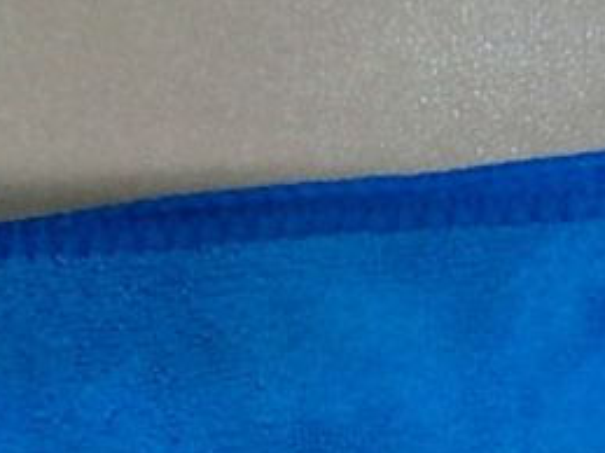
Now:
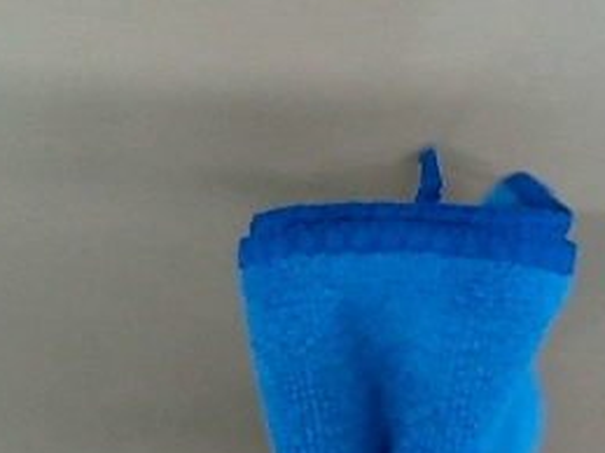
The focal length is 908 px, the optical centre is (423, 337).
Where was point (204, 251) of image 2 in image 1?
out of view
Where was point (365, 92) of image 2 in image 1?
out of view
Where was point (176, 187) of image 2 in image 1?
out of view
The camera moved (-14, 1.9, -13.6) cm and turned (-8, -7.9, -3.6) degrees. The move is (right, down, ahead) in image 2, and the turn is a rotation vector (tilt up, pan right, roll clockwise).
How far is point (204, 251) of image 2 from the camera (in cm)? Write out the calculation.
Same point in image 1: out of view, so can't triangulate
Depth ≈ 30.5 cm
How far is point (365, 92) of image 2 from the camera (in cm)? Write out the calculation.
Same point in image 1: out of view, so can't triangulate
Depth ≈ 28.4 cm
